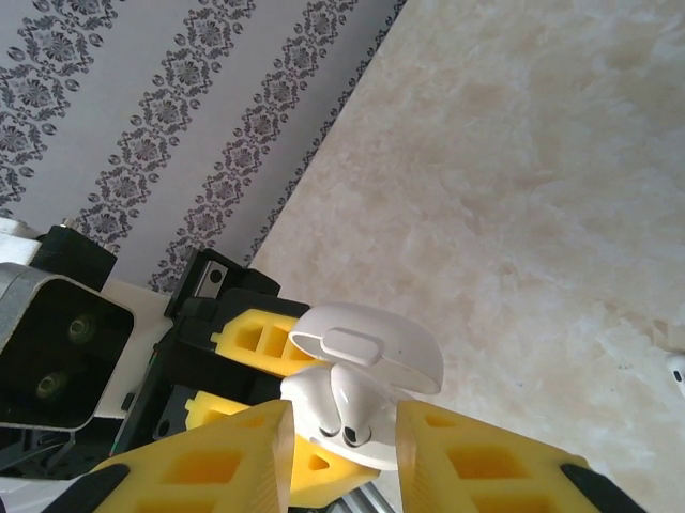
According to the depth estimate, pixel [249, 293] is 159 millimeters from the camera.
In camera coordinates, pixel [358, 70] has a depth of 725 millimeters.
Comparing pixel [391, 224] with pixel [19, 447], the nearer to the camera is pixel [19, 447].
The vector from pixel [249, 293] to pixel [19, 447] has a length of 182 millimeters.
